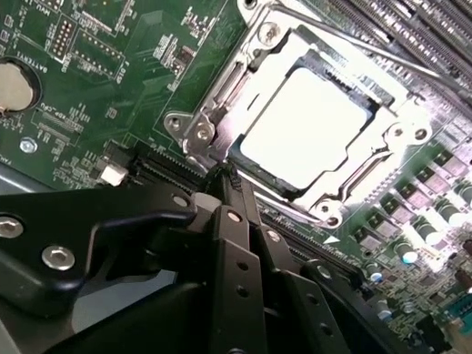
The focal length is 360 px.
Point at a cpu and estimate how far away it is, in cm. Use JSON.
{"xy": [305, 123], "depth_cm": 15.1}
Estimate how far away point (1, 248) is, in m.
0.07
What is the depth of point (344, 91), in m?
0.15
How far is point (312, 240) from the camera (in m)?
0.19
